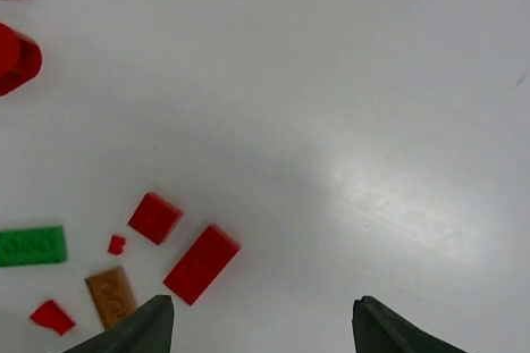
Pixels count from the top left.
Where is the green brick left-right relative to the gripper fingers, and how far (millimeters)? Left: 200 mm
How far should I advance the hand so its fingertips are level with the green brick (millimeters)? 163 mm
